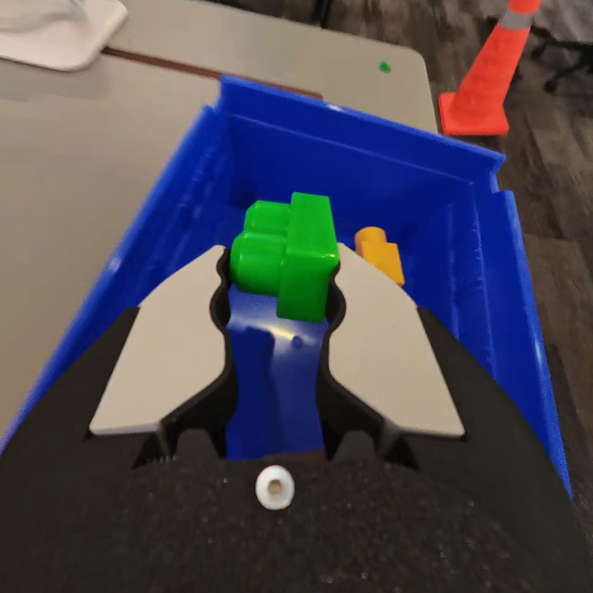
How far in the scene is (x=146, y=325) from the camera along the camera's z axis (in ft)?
0.275

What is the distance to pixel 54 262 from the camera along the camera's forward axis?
0.234 metres

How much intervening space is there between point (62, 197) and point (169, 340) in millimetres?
267

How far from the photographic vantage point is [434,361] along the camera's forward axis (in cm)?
7.9

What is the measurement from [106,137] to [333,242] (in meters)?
0.303

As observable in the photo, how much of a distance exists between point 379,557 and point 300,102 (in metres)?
0.242

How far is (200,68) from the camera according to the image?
1.176 feet

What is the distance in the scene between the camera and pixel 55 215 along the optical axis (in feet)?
0.815

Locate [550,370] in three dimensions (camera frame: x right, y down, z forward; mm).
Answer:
(862, 243, 1150)

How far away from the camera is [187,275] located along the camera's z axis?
0.104 metres

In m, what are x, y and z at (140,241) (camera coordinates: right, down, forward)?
(-0.081, -0.029, 0.153)

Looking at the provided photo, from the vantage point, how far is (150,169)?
0.941ft

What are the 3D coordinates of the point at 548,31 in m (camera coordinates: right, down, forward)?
(1.802, -1.923, 2.209)

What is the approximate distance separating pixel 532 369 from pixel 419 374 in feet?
0.421

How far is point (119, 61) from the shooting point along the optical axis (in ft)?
1.106

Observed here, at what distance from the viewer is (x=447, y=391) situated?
0.073 metres

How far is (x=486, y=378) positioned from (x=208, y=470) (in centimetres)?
6.3

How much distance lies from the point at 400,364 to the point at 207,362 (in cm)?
4.6
